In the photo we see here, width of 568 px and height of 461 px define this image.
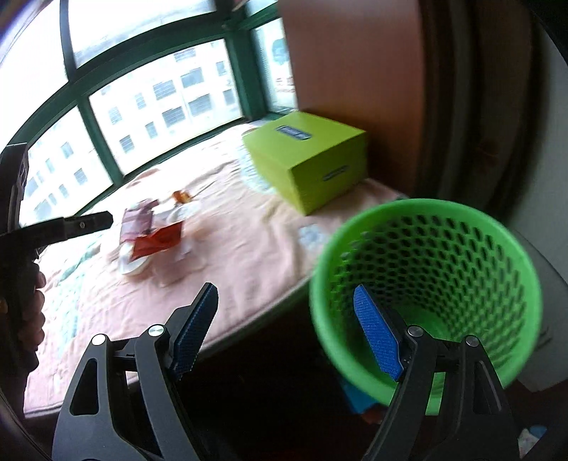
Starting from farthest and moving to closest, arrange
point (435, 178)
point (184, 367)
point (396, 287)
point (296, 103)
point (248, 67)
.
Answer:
point (248, 67), point (296, 103), point (396, 287), point (435, 178), point (184, 367)

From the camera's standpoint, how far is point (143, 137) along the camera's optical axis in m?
0.658

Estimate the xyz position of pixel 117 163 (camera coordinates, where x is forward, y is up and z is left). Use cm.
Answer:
(63.5, 25.7, 65.6)

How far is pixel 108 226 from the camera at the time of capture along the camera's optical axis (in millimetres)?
162

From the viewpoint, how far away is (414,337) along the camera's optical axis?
0.065 meters

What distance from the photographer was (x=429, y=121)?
22.0 cm

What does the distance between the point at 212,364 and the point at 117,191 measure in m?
0.723

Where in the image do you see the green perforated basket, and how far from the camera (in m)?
(425,284), 0.323 m

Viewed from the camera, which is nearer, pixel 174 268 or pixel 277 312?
pixel 277 312

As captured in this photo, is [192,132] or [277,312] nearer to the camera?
[277,312]

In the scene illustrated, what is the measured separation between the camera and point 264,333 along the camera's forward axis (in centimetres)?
27.0

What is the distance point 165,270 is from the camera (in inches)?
12.00

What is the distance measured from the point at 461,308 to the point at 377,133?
0.326 meters

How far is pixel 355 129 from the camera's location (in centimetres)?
30.3

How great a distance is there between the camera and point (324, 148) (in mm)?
284

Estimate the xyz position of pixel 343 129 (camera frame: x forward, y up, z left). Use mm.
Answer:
(311, 157, -91)

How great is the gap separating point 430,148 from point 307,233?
222 mm

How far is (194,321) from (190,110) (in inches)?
34.54
